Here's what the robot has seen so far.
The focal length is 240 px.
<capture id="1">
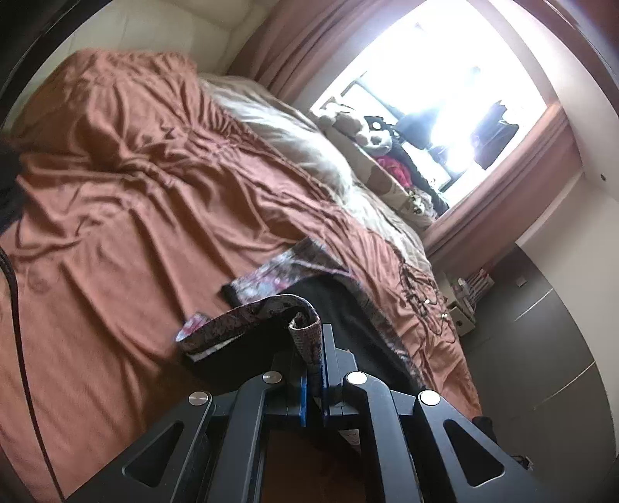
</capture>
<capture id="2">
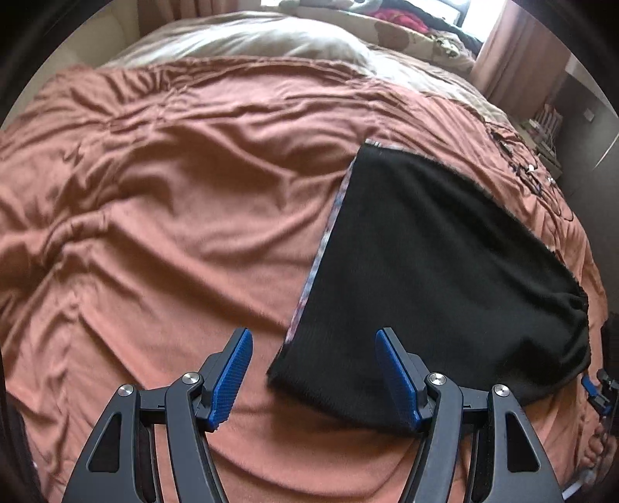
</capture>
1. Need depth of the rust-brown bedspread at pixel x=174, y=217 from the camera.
about 21.6 centimeters
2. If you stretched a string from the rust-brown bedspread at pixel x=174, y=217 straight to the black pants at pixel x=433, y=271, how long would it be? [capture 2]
about 27.0 centimeters
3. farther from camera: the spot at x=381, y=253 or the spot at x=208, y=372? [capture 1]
the spot at x=381, y=253
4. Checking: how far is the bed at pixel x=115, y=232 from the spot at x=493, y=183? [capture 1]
about 191.4 centimeters
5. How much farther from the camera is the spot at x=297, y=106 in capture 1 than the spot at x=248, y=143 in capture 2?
99.0 centimeters
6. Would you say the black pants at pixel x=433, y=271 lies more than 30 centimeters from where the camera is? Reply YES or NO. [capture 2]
NO
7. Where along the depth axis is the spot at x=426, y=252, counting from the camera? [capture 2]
about 22.1 centimeters
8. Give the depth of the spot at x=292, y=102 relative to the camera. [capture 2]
about 31.0 centimeters
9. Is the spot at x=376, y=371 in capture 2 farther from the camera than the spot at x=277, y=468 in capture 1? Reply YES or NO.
NO
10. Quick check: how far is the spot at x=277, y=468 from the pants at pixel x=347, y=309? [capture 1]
about 35.1 centimeters
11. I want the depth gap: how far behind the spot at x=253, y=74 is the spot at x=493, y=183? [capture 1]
about 19.1 centimeters
